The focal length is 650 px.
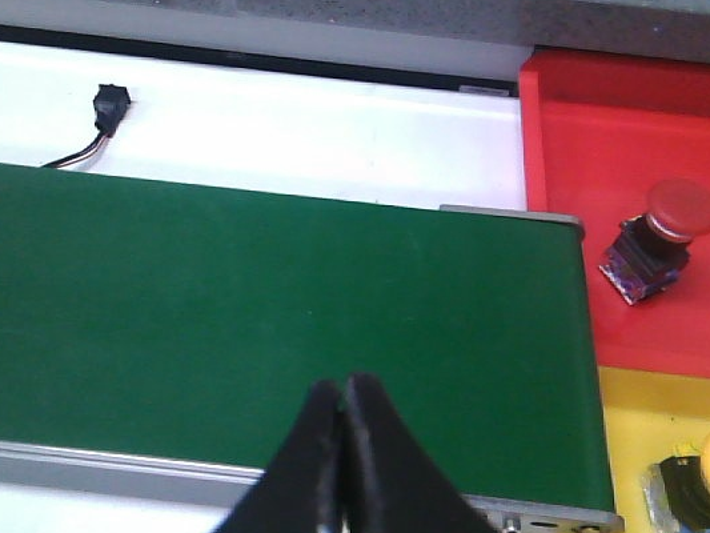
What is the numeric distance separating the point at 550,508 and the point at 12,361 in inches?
9.42

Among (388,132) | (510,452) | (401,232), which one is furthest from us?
(388,132)

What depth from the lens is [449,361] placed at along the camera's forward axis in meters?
0.30

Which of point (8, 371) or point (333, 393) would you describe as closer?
point (333, 393)

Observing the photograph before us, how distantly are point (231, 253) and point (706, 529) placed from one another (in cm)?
25.5

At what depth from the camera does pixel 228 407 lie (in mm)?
286

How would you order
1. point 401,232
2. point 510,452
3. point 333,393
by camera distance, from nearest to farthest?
point 333,393
point 510,452
point 401,232

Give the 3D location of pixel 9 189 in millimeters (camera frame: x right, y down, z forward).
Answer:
(-182, -40, 343)

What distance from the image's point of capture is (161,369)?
294mm

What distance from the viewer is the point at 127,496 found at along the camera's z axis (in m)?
0.33

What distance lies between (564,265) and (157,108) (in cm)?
30.8

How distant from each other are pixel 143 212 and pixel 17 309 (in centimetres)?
7.5

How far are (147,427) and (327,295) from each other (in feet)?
0.33

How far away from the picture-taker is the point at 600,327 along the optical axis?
38.8cm

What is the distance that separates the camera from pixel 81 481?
306 mm

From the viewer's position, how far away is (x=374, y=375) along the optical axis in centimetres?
29.6

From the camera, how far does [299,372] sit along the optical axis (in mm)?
296

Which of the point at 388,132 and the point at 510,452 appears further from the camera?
the point at 388,132

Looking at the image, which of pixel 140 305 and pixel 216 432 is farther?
pixel 140 305

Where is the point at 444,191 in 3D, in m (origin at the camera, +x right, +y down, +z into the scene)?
(0.061, -0.051, 0.442)

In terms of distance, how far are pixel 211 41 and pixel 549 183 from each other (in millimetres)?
274

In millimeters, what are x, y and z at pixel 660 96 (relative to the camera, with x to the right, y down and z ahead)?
(220, -123, 476)

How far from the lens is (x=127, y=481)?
0.968ft
